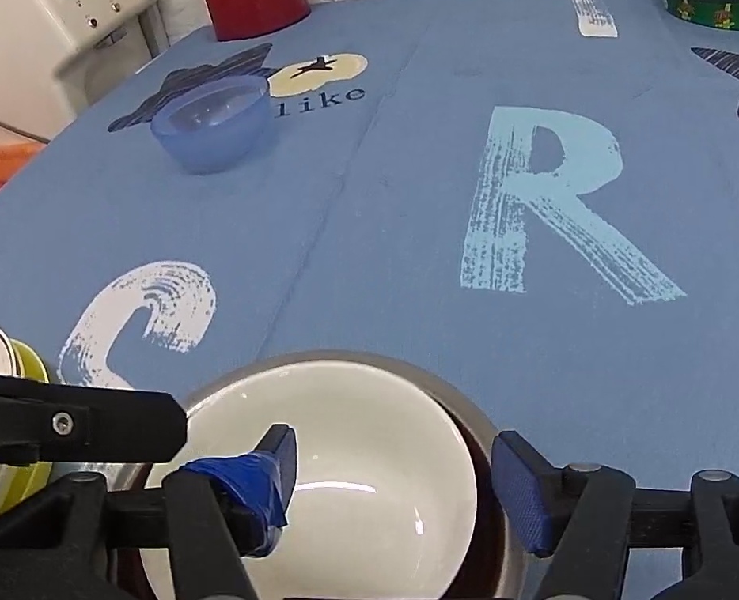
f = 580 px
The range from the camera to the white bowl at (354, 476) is 8.2 inches.
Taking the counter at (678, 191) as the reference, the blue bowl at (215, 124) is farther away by 3.4 inches.
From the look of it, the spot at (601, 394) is 9.3 inches from the camera.
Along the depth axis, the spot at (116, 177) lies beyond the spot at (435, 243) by 6.2 inches.
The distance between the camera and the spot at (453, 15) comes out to 24.5 inches.
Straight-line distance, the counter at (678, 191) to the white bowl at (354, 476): 10.1 inches.
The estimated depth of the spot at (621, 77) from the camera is 17.3 inches.
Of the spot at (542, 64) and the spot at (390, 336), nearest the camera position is the spot at (390, 336).
